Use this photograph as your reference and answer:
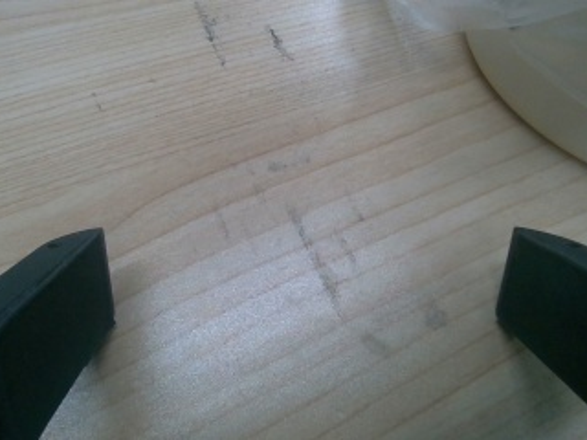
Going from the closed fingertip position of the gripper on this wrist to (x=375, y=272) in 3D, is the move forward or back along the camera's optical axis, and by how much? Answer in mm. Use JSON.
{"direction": "forward", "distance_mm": 28}

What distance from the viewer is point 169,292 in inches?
5.12

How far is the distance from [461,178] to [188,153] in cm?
10.7

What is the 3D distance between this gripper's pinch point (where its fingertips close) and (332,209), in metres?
0.039

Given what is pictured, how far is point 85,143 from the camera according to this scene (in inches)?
5.81

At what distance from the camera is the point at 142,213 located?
0.457 feet

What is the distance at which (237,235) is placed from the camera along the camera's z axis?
141 mm

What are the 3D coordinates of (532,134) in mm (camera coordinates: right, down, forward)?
(100, -36, 175)

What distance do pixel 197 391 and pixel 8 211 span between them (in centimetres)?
9.1

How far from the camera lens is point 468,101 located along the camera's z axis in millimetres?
178

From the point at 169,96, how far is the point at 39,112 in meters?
0.052

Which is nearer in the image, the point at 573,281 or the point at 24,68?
the point at 573,281

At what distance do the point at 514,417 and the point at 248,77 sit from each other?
15.6 cm

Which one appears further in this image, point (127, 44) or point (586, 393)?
point (127, 44)

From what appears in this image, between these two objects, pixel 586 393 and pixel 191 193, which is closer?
pixel 586 393

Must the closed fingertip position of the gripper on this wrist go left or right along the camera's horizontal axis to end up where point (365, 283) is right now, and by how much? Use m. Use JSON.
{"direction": "right", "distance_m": 0.024}

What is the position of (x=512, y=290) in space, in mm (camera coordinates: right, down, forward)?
(55, 18, 104)

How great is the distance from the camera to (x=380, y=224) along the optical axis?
0.489 feet

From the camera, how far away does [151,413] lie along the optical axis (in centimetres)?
11.5

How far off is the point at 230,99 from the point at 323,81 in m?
0.041

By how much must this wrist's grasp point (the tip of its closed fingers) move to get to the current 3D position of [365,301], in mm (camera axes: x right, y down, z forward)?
(24, 20, 23)

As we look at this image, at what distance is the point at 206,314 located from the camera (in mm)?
129

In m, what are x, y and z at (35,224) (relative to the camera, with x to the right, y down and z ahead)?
(-0.090, 0.002, 0.132)

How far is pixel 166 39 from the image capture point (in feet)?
0.571

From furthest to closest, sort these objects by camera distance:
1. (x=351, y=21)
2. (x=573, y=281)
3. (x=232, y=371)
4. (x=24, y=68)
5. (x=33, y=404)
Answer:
(x=351, y=21) > (x=24, y=68) > (x=232, y=371) > (x=573, y=281) > (x=33, y=404)

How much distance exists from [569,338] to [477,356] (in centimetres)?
5.2

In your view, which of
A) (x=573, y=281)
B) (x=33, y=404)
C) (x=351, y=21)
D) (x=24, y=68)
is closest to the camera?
(x=33, y=404)
